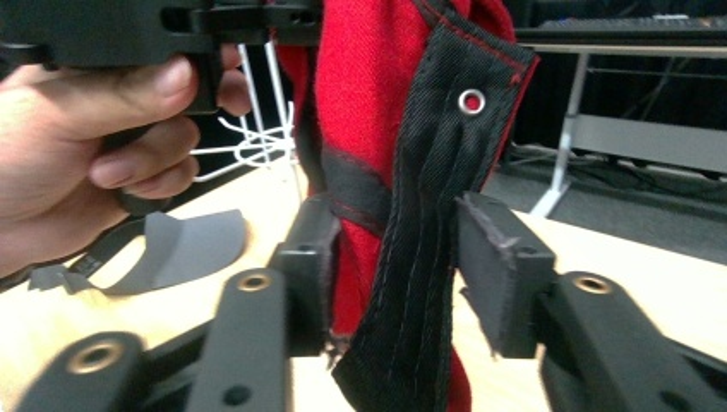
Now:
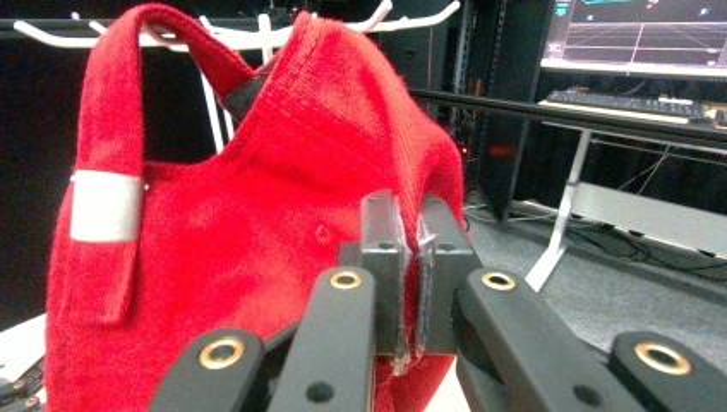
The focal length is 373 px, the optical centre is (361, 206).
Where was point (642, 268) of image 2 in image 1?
[646, 196]
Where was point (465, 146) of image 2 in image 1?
hidden
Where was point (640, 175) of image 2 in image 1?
[641, 103]
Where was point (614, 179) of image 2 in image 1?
[614, 108]
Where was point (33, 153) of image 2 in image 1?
hidden
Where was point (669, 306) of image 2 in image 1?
[672, 227]
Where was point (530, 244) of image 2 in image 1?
[534, 184]
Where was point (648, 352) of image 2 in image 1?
out of view
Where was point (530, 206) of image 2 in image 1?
[534, 150]
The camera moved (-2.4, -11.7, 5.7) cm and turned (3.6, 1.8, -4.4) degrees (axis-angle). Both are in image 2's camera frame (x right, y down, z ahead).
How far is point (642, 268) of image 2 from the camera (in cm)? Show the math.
In image 1: (646, 196)
Lens distortion: small
Corrected for the turn = (646, 196) rotated by (-3.6, -1.8, 4.4) degrees = (627, 240)
Disparity in y = 240 − 268 = -28 px
Pixels from centre = 240 − 206 = 34 px
Depth = (focal length × move down − pixels from centre × move ahead) ÷ disparity = (373 × (-11.7) − 34 × 5.7) ÷ (-28) = (-4364.1 − 193.8) ÷ (-28) = -4557.9 ÷ (-28) = 162.8 cm
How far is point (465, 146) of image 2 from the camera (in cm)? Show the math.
In image 1: hidden, so can't triangulate
Depth ≈ 205.0 cm
